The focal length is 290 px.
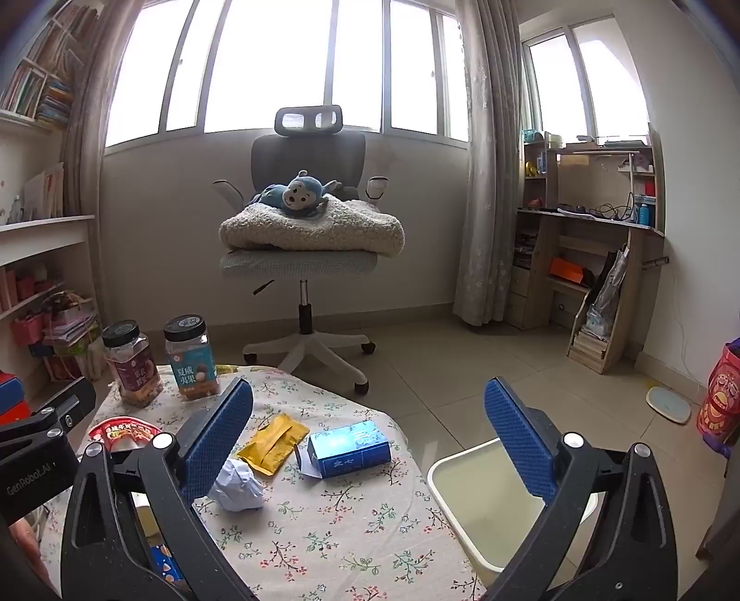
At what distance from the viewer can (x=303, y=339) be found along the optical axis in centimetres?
106.8

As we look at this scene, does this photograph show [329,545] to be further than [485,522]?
No

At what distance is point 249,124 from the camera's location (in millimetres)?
1133

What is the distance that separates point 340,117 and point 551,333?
65.42 inches

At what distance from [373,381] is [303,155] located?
99.5 cm

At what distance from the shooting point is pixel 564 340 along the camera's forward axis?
1382mm

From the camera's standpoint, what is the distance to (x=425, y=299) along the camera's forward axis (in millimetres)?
1695

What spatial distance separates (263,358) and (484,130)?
1.569 metres

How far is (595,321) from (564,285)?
1.172 ft

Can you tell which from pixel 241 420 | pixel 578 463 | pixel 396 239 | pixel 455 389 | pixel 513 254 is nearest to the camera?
pixel 578 463

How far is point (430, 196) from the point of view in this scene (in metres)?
1.527

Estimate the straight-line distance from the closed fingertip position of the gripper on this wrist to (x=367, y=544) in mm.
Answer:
278

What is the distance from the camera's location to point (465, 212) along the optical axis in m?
1.467

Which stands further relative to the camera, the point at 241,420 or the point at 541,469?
the point at 241,420

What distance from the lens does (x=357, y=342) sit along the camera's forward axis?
1241 millimetres

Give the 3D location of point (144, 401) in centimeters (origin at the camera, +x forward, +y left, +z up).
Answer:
(43.2, 47.5, -20.9)

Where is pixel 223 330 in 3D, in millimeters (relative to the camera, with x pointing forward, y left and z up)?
(1344, 765, -146)

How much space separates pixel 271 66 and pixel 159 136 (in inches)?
27.12

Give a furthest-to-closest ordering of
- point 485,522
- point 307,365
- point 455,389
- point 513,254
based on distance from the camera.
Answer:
point 513,254
point 307,365
point 455,389
point 485,522

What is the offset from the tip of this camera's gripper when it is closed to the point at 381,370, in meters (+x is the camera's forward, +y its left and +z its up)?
(1.030, -0.045, -0.243)

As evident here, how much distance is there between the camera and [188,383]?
479 mm

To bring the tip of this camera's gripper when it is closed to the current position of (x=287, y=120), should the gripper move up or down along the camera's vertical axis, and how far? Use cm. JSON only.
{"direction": "up", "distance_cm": 86.8}

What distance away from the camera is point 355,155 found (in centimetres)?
111.3

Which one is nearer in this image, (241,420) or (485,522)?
(241,420)

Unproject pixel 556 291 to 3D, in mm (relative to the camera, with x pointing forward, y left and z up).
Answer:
(1605, -1232, 72)

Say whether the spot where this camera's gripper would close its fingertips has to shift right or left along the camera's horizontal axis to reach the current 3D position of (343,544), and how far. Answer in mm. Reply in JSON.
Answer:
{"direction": "left", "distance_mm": 33}

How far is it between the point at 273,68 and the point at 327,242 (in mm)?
1194
